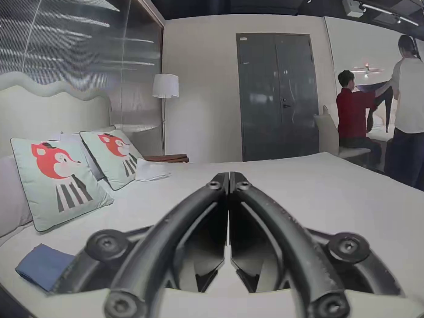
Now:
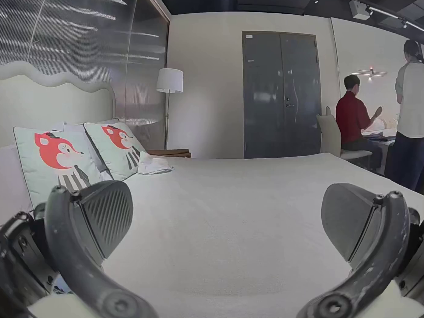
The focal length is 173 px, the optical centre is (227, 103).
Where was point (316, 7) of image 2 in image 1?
[309, 7]
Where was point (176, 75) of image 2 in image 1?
[171, 81]
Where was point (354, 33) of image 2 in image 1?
[348, 31]
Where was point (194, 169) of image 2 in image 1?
[192, 174]
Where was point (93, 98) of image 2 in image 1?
[88, 106]
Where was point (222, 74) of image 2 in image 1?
[217, 77]
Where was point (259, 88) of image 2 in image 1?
[255, 89]
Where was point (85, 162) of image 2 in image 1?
[82, 171]
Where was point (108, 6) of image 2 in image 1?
[101, 13]
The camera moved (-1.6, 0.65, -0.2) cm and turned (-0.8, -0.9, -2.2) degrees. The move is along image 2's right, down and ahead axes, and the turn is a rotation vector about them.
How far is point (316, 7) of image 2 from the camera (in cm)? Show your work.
Match in image 1: (309, 7)
Lens distortion: too large to triangulate
Depth by eye ≈ 293.3 cm
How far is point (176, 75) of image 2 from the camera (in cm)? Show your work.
Match in image 1: (171, 81)
Lens distortion: small
Corrected for the turn = (171, 81) rotated by (0.8, 0.9, 2.2) degrees = (175, 77)
Disparity in y = 77 - 75 = 2 px, too small to triangulate
Depth by eye ≈ 218.5 cm
